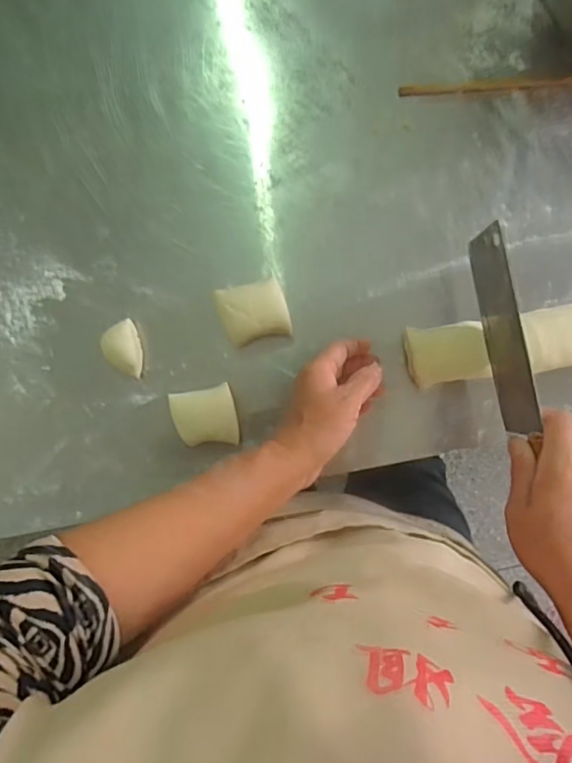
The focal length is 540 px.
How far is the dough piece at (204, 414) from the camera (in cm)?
53.8
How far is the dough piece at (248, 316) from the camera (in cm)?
53.3
